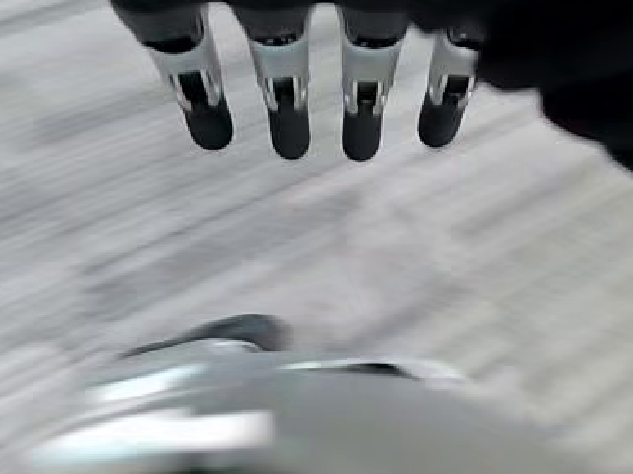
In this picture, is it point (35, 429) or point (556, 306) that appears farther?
point (556, 306)

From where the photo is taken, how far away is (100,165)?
57.7 centimetres

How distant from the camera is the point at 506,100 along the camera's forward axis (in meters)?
0.679

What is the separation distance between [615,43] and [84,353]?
0.596m

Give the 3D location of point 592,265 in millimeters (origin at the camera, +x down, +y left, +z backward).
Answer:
(41, -394, -702)

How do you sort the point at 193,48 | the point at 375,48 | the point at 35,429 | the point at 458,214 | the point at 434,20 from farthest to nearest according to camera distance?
the point at 458,214, the point at 35,429, the point at 375,48, the point at 193,48, the point at 434,20

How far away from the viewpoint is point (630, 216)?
71.7cm

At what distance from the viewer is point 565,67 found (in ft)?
0.222

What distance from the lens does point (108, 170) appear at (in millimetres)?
578

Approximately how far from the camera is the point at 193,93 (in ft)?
0.515

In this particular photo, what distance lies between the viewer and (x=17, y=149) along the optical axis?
22.24 inches

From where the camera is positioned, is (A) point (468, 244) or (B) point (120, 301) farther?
(A) point (468, 244)

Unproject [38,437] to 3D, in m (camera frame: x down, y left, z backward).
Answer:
(0.210, 0.289, -0.550)

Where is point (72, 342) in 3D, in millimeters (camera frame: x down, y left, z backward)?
(113, 257, -561)

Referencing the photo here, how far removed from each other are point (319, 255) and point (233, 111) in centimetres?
19.3

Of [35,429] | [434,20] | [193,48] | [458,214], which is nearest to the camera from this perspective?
[434,20]

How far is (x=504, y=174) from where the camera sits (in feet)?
2.220

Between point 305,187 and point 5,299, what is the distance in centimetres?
33.5

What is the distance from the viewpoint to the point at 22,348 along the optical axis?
55.1 cm

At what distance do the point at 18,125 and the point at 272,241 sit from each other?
28.5 centimetres

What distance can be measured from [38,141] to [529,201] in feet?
1.944

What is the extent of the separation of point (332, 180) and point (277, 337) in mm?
201

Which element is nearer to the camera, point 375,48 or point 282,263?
point 375,48
